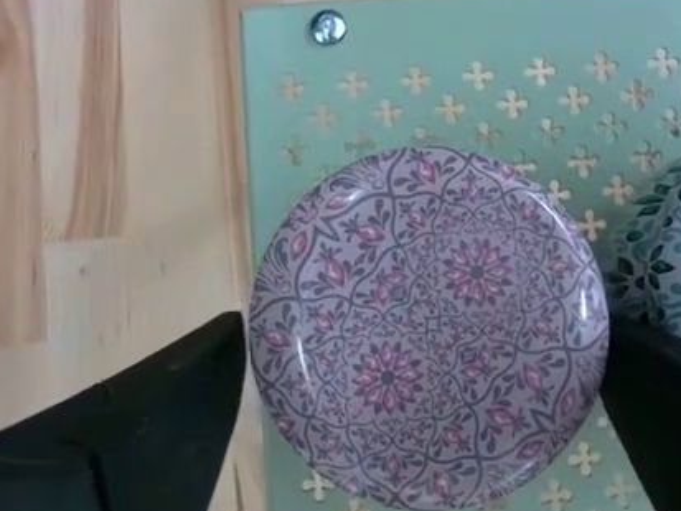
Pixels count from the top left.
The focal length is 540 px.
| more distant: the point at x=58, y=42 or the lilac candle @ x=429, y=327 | The point at x=58, y=42. |
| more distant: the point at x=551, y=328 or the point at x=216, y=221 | The point at x=216, y=221. |
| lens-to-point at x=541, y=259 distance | 0.083 m. |
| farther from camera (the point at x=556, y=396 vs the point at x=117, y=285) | The point at x=117, y=285. |
